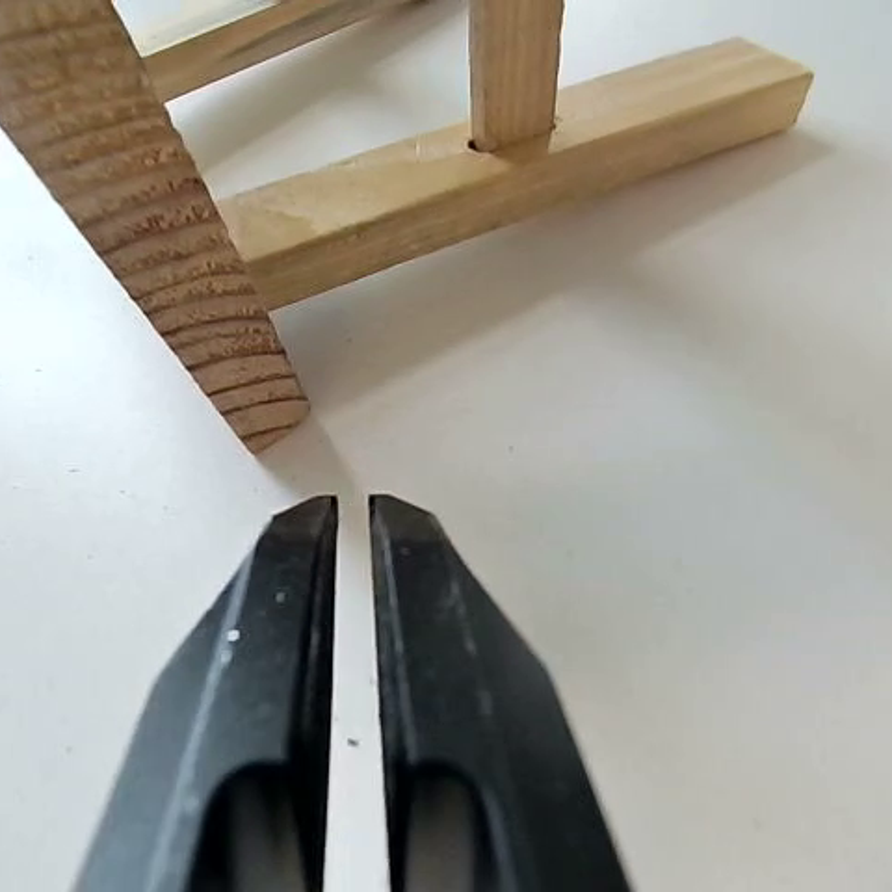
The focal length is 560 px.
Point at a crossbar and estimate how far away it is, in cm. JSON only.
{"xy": [513, 64], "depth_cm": 15.6}
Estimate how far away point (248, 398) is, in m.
0.15
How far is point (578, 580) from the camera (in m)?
0.13
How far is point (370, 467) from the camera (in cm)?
16.0
